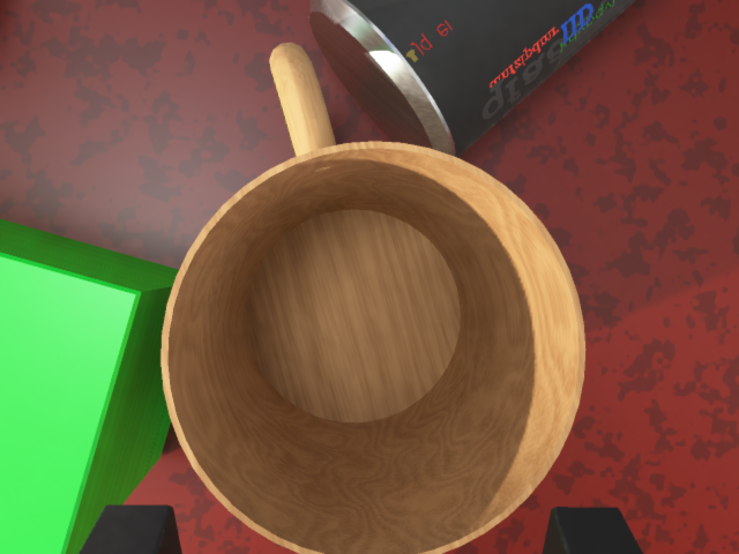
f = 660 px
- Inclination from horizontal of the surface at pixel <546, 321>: 87 degrees
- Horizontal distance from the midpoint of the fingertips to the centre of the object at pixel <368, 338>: 0.8 inches
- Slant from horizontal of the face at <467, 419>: 86 degrees
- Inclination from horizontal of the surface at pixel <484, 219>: 87 degrees
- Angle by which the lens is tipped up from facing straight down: 4 degrees
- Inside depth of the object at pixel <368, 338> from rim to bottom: 3.8 inches
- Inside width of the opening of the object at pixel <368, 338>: 3.5 inches
